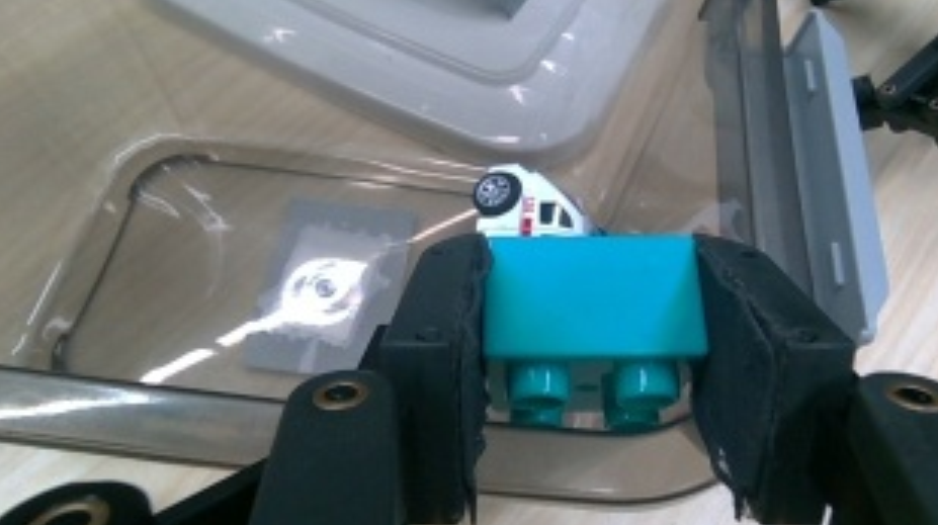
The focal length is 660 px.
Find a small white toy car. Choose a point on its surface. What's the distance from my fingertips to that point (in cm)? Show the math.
Where the fingertips would meet: at (589, 301), depth ≈ 11.4 cm
Small white toy car: at (526, 207), depth ≈ 21.5 cm
Ahead = object depth − fingertip depth = 21.5 − 11.4 = 10.1 cm
Right of the fingertips ≈ -1.2 cm
Down from the fingertips ≈ -2.4 cm
Total distance = √(ahead² + right² + down²) = √(10.1² + (-1.2)² + (-2.4)²) = 10.5 cm
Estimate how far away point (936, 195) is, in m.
0.29
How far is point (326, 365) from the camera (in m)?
0.23
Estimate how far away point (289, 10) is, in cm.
30.4
